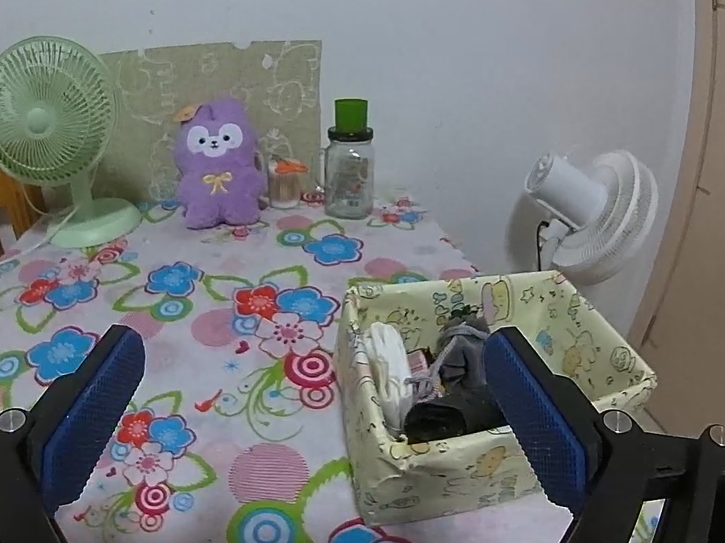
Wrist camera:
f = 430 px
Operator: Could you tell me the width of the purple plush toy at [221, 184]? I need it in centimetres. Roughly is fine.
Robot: Approximately 13 cm.
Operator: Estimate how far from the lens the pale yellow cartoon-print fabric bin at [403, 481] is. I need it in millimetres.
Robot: It's roughly 186 mm from the lens.
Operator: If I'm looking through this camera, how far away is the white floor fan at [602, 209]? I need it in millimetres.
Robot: 684 mm.
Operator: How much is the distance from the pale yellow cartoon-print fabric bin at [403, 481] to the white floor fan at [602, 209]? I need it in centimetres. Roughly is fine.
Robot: My estimate is 73 cm.
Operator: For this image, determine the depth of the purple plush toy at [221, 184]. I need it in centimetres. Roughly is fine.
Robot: The camera is 64 cm from the purple plush toy at [221, 184].
